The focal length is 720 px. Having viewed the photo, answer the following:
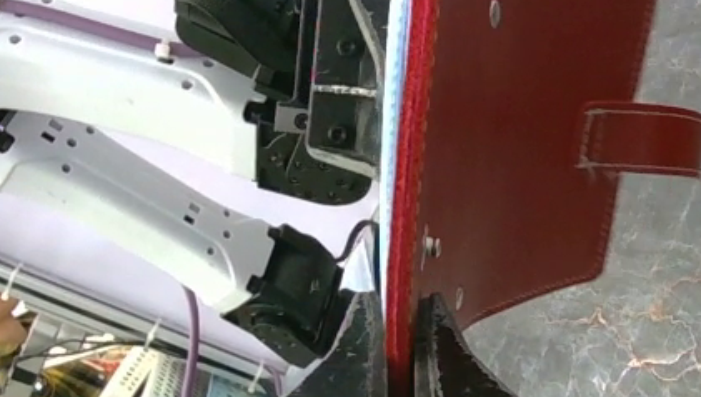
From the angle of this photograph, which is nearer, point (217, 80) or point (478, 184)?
point (478, 184)

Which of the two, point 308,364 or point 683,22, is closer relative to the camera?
point 683,22

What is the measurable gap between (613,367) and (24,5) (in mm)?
358

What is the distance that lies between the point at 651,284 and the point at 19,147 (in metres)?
0.38

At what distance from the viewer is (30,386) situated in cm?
91.8

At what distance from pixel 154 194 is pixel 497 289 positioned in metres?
0.39

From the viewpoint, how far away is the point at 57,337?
0.90 metres

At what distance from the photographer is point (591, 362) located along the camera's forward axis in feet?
1.17

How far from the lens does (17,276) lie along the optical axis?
873mm

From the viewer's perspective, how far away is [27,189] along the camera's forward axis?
48.7 centimetres

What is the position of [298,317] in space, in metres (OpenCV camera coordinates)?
(-0.037, 0.090, 0.543)

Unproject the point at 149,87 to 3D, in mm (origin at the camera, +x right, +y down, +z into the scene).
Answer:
(-104, -57, 388)

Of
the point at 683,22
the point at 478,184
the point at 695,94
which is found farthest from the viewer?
the point at 683,22

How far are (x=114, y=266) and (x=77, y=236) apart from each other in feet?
0.18

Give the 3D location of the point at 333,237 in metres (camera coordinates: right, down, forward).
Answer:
(-0.018, 0.050, 0.904)

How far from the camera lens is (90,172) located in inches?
19.21

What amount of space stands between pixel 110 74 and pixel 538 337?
27.9 cm

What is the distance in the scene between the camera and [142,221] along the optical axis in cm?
50.4

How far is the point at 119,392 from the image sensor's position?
113.2cm

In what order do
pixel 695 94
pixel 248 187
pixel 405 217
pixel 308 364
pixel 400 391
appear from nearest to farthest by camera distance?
pixel 400 391, pixel 405 217, pixel 695 94, pixel 308 364, pixel 248 187

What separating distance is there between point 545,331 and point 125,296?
63.3 cm

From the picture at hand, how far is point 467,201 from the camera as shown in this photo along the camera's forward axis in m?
0.14

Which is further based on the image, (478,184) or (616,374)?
(616,374)
